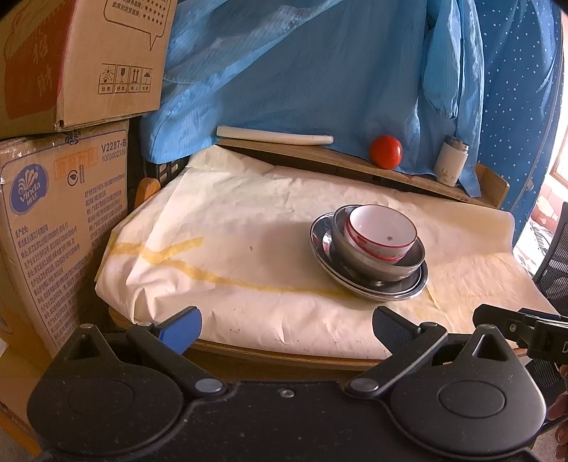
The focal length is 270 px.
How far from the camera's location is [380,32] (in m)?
0.367

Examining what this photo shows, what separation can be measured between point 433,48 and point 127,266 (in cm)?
56.5

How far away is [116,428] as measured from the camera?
38mm

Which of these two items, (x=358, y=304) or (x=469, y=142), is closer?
(x=358, y=304)

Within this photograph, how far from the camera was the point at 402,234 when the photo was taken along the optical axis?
30.0 centimetres

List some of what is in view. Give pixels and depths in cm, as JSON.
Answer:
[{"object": "round wooden desk", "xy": [284, 355], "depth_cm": 22.6}]

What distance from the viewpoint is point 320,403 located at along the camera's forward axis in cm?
5.4

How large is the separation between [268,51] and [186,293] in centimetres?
42.4

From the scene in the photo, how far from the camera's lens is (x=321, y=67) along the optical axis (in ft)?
1.386

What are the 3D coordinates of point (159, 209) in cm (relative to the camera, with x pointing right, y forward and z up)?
(-15.7, 30.4, 4.7)

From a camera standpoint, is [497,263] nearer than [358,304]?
No

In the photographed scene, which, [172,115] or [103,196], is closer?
[103,196]

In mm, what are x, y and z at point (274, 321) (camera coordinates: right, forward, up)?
(-11, 238, -67)

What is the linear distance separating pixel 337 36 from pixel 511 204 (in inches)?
24.38

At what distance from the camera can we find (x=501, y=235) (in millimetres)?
465

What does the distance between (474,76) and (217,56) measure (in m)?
0.512

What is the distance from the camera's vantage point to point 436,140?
1.645ft

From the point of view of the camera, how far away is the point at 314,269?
0.315m
